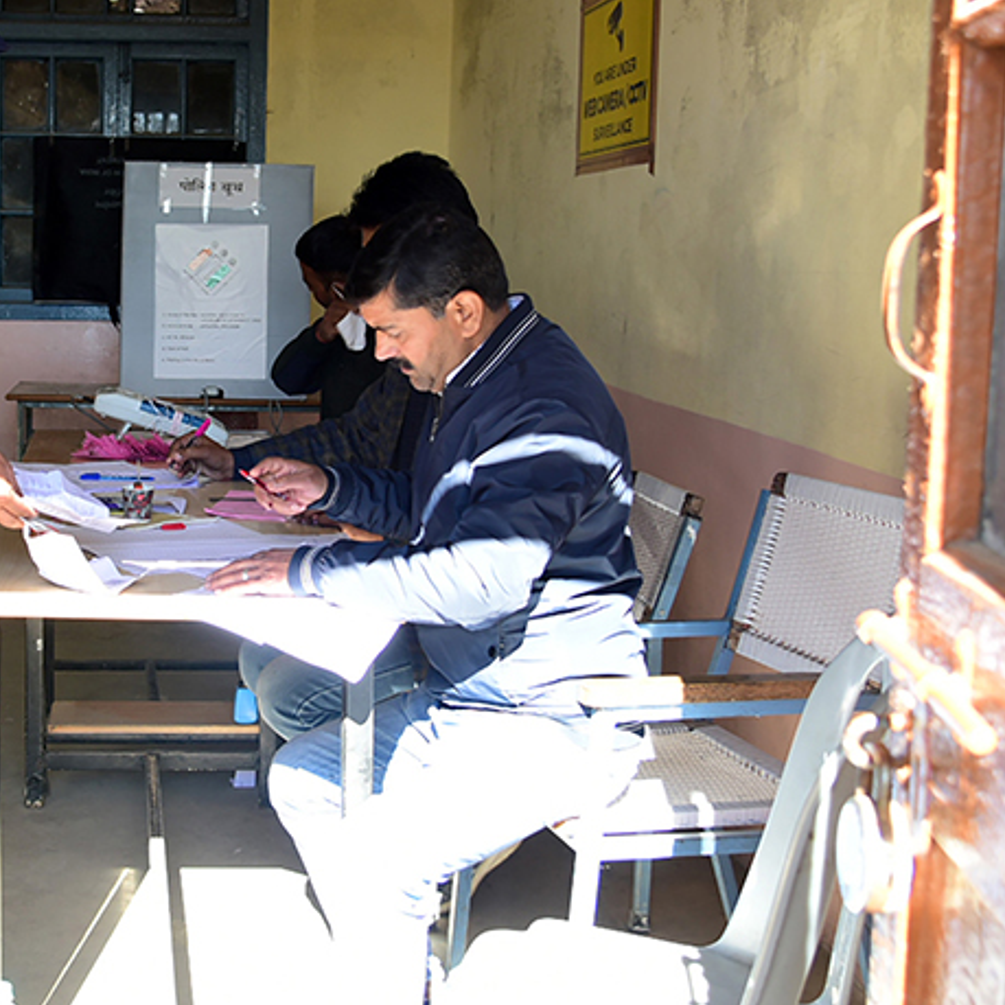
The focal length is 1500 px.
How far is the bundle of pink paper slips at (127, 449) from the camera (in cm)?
332.2
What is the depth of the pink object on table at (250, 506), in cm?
274.2
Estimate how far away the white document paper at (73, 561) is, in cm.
205.3
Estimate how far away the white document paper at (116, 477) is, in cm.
302.3
